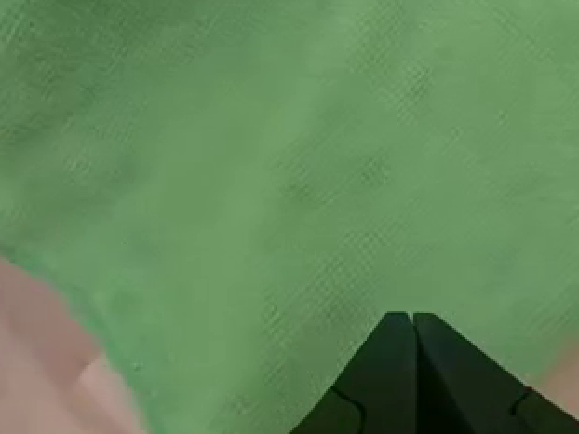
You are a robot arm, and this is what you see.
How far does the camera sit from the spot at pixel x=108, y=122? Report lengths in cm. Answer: It's 17.6 cm away.
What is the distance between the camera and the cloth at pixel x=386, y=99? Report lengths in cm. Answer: The depth is 15.1 cm.
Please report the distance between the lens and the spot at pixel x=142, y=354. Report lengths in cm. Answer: 17.1 cm from the camera.
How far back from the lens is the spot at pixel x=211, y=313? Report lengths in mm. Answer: I'd estimate 162 mm.
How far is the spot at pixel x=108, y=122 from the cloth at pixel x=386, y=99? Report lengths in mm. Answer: Close to 78 mm.
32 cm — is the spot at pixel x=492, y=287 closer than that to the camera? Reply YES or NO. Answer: YES
